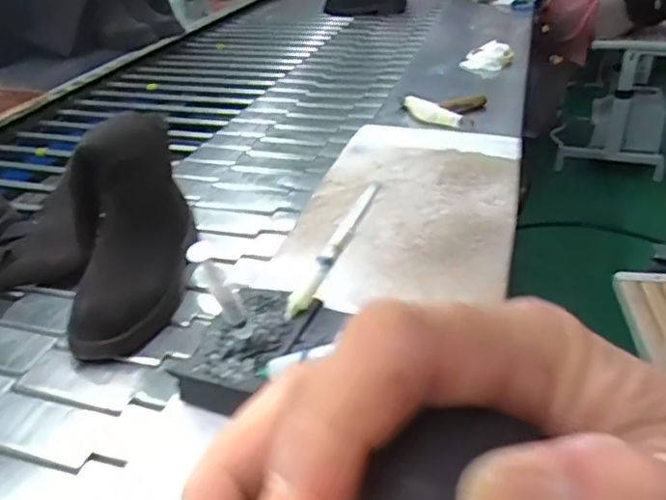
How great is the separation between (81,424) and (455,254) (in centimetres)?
40.3

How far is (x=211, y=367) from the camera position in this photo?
1.572ft

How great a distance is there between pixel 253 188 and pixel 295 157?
4.51 inches

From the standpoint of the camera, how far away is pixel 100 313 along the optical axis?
24.60 inches

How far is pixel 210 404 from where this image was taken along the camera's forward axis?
1.564 feet

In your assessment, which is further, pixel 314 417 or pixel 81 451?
pixel 81 451

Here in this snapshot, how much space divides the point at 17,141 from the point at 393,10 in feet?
4.331

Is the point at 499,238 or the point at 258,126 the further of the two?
the point at 258,126

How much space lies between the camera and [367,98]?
1.254 metres

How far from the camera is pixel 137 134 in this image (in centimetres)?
68.6

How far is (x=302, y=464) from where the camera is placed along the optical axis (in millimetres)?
105

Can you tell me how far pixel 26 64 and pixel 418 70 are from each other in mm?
1076

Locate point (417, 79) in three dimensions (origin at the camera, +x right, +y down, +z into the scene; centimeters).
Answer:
(16.3, -32.8, 117.8)

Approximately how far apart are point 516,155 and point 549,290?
1.234 m

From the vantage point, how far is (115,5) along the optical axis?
154.2 cm

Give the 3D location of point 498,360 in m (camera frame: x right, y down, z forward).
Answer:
(0.034, 0.023, 0.127)

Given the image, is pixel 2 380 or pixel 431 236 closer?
pixel 2 380

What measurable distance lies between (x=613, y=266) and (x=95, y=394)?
5.676 ft

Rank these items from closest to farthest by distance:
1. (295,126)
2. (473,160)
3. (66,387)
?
(66,387)
(473,160)
(295,126)

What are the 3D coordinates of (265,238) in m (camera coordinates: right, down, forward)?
(-0.089, -0.015, 0.813)

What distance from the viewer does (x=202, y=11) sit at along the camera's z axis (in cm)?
223.5

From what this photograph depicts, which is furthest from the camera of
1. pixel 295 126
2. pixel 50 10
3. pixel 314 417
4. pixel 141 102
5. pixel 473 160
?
pixel 50 10

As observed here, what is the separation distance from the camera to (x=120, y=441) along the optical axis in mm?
534
